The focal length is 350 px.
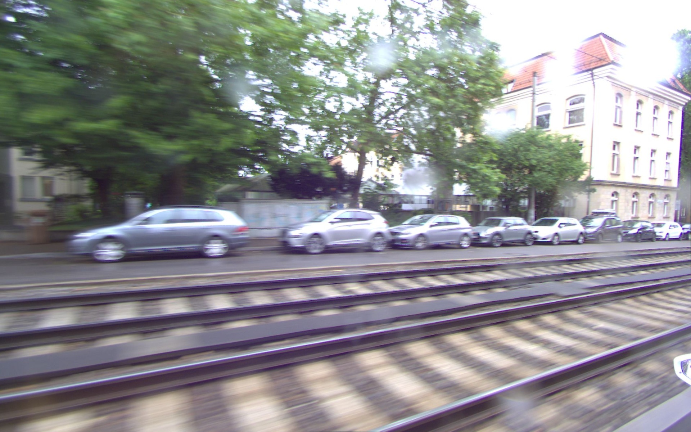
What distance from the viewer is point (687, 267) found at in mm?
10663

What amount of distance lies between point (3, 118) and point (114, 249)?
354 centimetres

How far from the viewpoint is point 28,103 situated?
8.46m

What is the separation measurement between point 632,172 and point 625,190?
216 cm

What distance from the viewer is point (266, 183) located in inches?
800

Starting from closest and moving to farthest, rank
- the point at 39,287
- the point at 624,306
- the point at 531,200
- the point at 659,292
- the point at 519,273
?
the point at 39,287, the point at 624,306, the point at 659,292, the point at 519,273, the point at 531,200

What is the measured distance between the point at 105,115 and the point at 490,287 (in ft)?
35.4

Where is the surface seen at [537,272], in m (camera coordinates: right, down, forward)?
(4.38, 1.19, 8.22)

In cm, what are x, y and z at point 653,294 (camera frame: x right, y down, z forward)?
(624, 149, 726)

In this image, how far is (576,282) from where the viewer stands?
750 centimetres

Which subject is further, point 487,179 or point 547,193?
point 547,193

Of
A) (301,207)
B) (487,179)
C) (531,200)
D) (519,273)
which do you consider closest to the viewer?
(519,273)

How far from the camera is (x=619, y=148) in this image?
32.5 m

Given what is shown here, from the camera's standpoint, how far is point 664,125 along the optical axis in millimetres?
37865

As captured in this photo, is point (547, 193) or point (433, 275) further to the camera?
point (547, 193)

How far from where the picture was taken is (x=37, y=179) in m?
27.2

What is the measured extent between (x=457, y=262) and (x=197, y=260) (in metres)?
7.27

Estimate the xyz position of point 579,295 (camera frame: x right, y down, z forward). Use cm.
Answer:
(414, 132, 633)

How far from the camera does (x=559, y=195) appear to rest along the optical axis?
2628 centimetres

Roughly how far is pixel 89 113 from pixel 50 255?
399 cm

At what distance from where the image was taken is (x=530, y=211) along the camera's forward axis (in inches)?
1007

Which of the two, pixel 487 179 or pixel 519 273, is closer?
pixel 519 273

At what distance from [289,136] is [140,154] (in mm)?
4747
